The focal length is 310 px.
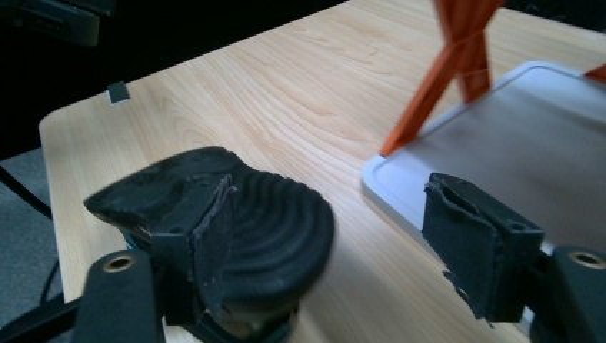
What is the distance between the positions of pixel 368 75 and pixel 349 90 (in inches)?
1.48

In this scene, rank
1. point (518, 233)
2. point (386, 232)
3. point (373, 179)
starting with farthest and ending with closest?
1. point (373, 179)
2. point (386, 232)
3. point (518, 233)

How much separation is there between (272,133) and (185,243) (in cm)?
24.2

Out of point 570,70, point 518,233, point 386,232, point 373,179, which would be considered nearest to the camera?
point 518,233

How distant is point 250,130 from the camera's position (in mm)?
308

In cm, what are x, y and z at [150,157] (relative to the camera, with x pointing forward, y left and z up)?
(29.3, 14.4, 1.3)

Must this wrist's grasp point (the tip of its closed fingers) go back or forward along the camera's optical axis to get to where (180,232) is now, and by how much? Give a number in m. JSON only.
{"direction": "back", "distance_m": 0.046}

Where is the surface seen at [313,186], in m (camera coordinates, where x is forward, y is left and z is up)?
(0.252, -0.009, -0.012)

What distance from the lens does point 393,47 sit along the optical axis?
1.298ft

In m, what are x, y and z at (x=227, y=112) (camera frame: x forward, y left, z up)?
(0.332, 0.080, 0.063)

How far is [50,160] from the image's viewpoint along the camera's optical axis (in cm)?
30.3

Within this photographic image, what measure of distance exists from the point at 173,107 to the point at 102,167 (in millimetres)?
99

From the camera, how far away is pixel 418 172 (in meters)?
0.241

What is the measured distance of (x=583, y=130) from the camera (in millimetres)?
256

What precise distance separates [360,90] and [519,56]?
0.639ft

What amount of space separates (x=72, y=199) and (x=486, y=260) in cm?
30.9

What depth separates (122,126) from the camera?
1.087ft

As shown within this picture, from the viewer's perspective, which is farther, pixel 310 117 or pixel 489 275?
pixel 310 117

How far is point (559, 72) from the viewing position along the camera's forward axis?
31.1 cm

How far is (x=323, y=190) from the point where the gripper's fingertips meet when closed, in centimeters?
13.7

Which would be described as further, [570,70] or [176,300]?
[570,70]

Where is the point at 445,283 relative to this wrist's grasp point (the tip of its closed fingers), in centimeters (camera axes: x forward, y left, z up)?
(7.8, -7.9, -6.3)

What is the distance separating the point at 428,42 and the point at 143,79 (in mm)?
369

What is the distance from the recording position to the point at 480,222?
75mm

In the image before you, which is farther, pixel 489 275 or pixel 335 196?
pixel 335 196

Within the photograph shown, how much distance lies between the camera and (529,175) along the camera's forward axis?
0.230m

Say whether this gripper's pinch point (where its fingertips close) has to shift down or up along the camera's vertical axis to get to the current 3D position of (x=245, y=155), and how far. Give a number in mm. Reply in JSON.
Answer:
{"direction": "up", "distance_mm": 21}
